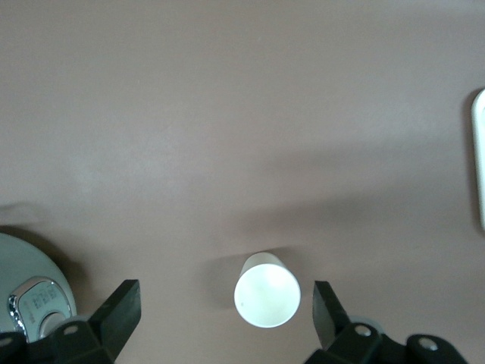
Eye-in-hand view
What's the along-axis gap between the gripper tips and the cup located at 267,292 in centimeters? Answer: 17.2
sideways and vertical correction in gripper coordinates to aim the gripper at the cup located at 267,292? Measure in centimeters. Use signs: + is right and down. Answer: (+3.6, +7.8)
